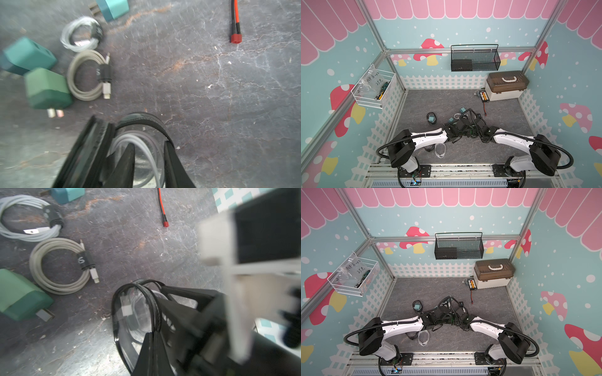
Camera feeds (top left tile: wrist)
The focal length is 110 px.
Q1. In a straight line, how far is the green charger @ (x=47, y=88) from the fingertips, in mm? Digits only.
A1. 142

